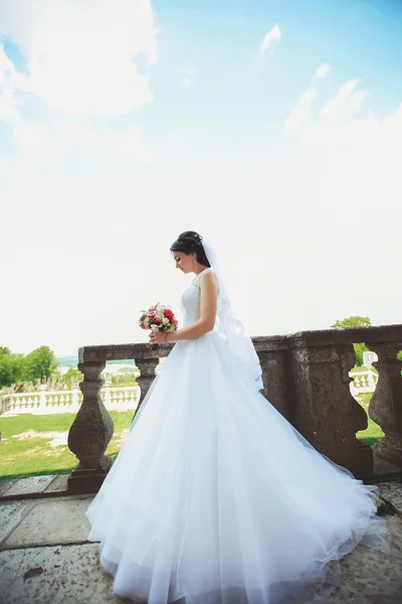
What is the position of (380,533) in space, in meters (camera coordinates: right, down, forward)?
(1.24, 1.59, 2.12)

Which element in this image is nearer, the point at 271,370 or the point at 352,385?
the point at 271,370

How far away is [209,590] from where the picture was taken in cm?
161

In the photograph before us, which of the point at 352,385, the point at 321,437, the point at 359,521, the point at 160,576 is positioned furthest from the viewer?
the point at 352,385

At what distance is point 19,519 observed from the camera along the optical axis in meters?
2.56

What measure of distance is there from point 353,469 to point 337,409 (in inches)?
23.6

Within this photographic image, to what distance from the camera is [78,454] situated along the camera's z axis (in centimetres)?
311

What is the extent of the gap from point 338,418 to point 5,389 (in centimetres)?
3968

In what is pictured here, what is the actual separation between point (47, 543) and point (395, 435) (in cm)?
339

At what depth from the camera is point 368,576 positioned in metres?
1.77

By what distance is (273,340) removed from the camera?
338cm

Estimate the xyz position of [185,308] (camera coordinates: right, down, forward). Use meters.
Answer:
(-0.13, 0.06, 2.63)

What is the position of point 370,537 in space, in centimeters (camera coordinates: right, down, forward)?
(116, 160, 209)

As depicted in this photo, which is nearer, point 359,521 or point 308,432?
point 359,521

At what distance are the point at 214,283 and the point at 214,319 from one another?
297 mm

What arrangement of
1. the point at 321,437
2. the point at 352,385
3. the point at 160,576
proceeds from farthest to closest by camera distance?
the point at 352,385
the point at 321,437
the point at 160,576

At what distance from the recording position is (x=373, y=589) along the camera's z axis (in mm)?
1670

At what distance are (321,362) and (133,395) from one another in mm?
10893

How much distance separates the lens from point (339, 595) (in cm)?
165

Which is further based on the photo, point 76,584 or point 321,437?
point 321,437

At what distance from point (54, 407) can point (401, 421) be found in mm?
13900

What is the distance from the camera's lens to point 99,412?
3.19 meters

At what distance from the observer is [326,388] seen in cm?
306
